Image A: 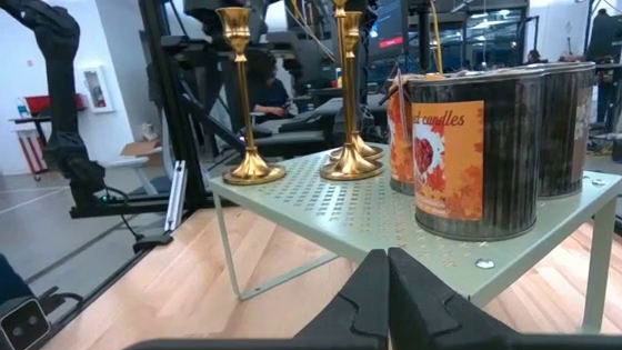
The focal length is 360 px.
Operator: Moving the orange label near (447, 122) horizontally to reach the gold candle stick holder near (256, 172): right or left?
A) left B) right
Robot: A
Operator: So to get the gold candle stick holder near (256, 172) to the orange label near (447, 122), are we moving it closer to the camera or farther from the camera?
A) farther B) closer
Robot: B
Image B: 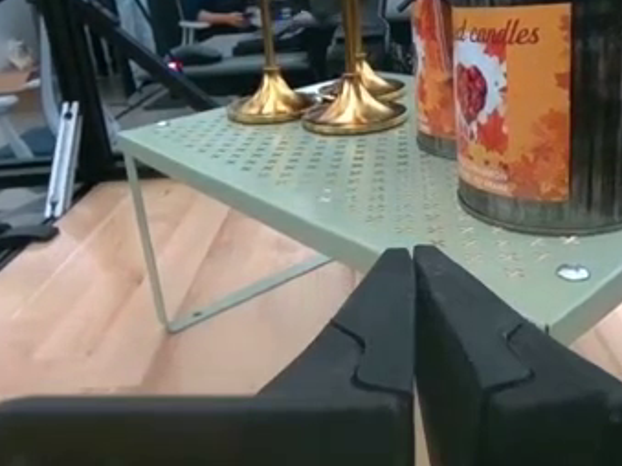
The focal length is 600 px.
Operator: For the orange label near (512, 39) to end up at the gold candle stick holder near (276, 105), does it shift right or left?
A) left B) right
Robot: A
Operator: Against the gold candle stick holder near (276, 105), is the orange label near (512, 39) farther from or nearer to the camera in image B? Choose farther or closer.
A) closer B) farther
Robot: A
